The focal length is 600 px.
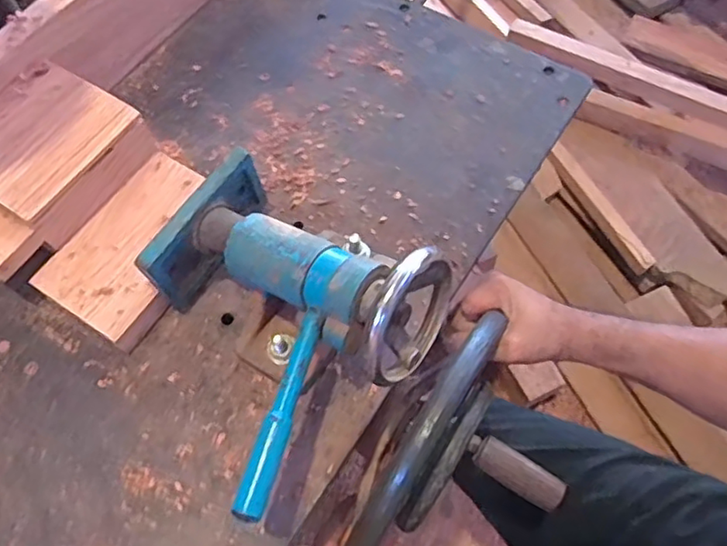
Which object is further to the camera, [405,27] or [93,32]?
[405,27]

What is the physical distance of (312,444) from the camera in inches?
17.90

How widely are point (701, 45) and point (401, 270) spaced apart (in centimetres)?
136.2

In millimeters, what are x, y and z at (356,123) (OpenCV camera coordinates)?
(-7, -144, 581)

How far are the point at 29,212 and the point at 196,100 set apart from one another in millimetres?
206

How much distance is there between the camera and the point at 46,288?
1.617 feet

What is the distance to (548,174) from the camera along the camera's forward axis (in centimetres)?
117.8

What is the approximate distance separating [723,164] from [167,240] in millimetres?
1177

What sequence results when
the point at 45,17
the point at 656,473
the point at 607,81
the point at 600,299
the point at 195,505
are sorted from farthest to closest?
the point at 607,81 > the point at 600,299 > the point at 656,473 > the point at 45,17 > the point at 195,505

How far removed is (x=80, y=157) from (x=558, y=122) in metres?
0.428

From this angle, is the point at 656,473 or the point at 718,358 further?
the point at 656,473

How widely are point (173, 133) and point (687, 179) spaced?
1113mm

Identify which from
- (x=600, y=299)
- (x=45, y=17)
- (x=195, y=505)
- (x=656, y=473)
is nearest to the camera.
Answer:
(x=195, y=505)

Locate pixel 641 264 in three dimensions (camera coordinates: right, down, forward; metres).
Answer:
(0.526, -0.017, 1.137)

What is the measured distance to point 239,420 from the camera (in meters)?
0.468

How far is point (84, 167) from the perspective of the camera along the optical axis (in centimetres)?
48.8

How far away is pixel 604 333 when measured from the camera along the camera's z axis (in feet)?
1.692

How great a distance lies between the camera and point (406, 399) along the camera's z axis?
0.533 m

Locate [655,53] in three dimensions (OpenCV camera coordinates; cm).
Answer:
(66.6, -50.0, 137.2)

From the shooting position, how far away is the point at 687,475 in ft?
1.895

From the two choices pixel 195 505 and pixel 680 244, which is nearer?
pixel 195 505

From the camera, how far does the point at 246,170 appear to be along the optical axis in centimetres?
48.7

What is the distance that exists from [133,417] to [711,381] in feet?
1.495
